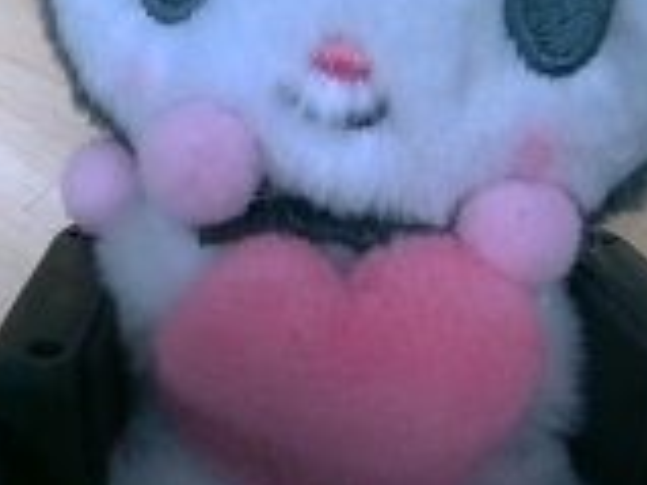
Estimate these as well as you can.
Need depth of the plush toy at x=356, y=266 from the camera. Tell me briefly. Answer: Roughly 8 cm.
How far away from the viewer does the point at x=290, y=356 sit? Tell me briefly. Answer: Looks like 7 cm.
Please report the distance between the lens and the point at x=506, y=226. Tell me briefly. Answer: About 8 cm.
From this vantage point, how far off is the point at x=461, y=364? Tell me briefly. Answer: 7 cm, roughly.
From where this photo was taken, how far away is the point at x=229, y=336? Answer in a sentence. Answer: I'd say 7 cm.
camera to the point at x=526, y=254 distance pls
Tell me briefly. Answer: Somewhere near 8 cm.
